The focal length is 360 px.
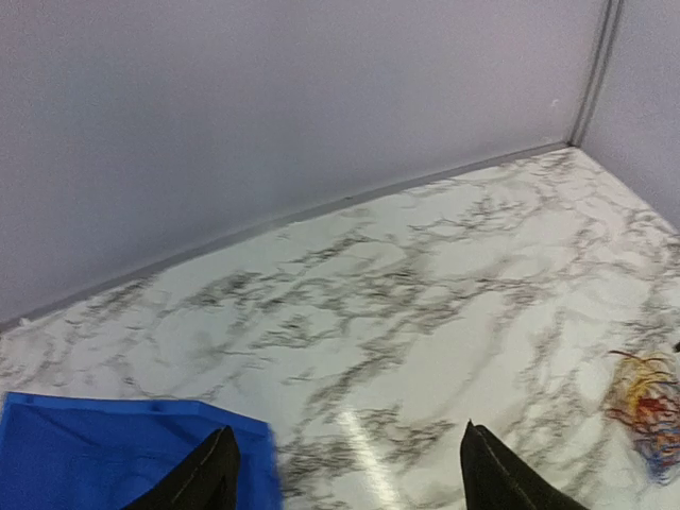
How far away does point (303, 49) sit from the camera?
1.138 feet

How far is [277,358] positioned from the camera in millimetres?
351

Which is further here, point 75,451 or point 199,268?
point 199,268

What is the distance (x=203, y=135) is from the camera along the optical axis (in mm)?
370

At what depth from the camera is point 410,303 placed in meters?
0.390

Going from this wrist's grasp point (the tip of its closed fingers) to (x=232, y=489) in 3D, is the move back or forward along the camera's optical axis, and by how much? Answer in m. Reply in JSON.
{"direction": "back", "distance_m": 0.018}

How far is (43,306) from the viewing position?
397mm

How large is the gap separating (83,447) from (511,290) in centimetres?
51.0

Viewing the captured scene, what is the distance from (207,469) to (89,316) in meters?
0.443

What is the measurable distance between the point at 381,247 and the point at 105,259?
1.236 feet

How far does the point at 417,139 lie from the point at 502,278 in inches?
9.45

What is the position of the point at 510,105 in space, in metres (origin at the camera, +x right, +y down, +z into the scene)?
(0.279, -0.266, 0.529)

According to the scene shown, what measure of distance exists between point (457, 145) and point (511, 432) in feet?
1.434

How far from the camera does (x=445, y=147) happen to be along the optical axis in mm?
538

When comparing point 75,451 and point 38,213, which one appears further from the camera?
point 38,213

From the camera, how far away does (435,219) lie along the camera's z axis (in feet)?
1.572

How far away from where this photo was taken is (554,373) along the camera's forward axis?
1.052 feet

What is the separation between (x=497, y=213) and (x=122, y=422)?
1.674ft

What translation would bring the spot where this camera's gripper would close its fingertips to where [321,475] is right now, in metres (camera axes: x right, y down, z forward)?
(-0.023, 0.131, 0.180)

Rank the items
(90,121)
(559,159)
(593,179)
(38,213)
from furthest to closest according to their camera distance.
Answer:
(559,159) > (593,179) > (38,213) > (90,121)

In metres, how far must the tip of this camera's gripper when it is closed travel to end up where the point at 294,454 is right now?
0.231

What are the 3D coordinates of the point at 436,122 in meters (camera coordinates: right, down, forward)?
(0.133, -0.208, 0.497)

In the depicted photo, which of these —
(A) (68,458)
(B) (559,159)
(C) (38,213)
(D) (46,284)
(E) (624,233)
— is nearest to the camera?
(A) (68,458)

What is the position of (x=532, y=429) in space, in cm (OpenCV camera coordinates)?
(17.7, 15.9, 28.5)

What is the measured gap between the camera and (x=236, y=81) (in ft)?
1.123

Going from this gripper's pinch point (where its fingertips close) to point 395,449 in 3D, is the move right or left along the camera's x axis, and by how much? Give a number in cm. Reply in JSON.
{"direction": "right", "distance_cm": 4.2}

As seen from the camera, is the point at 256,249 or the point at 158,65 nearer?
the point at 158,65
